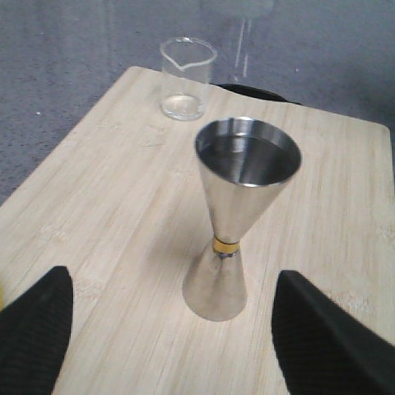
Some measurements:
[request] Is the gripper lined up with the jigger at (239, 215) to within 0.046 m?
a: No
b: Yes
[reply] b
[request] How much approach distance remains between the fingertips and the jigger at (239, 215)?
a: 0.021 m
b: 0.124 m
c: 0.038 m
d: 0.069 m
[reply] d
